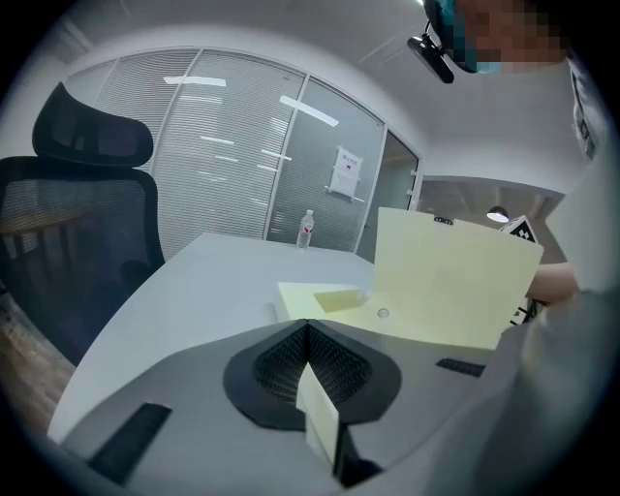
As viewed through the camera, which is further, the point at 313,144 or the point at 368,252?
the point at 368,252

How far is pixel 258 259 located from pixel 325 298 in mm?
329

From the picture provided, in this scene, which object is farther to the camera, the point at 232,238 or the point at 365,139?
the point at 365,139

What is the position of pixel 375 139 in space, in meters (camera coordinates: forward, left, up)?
(1.370, -0.786, 1.276)

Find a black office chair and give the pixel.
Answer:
(67, 223)

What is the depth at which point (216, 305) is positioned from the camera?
0.243 metres

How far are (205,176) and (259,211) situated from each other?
0.522 metres

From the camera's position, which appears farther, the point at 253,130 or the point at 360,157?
the point at 360,157

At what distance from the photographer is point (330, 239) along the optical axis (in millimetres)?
1568

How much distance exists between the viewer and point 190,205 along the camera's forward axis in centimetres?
96.2

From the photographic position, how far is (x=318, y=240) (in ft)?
4.975

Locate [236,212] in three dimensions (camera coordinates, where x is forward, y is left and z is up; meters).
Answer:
(1.125, 0.587, 0.300)

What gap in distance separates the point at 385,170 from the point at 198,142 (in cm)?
204.4

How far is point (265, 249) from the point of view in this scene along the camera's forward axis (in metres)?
0.670

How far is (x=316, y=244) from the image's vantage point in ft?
4.987

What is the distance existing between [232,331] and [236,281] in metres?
0.169

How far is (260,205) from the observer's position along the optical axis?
1.178 m

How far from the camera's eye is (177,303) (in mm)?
205

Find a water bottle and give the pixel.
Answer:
(305, 229)

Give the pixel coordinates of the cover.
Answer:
(447, 282)
